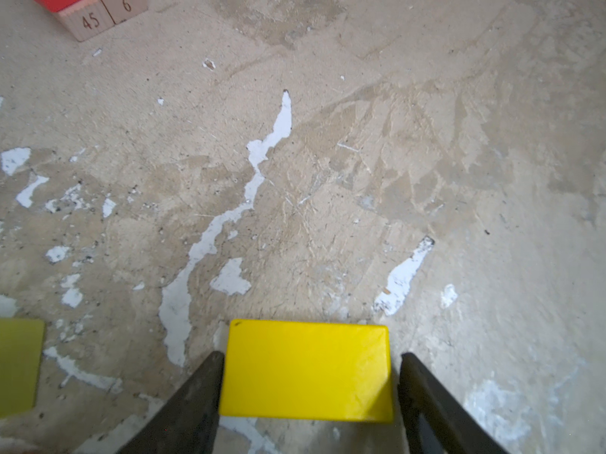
Measured from the camera, the point at column 401, row 30 is 7.0 inches away.
Taking depth into account, the point at column 401, row 30 and the point at column 569, row 80 are 4.6 inches apart.
The point at column 548, row 357 lies at a distance from the point at column 113, row 41 of about 11.3 inches.
The camera sees the point at column 548, row 357 at a depth of 4.1 inches.
Along the camera's viewing axis, the point at column 499, row 387 is 3.9 inches out.
The camera sees the point at column 569, row 80 at a depth of 6.4 inches.
From where the picture was taken, the point at column 46, row 375 is about 4.0 inches away.
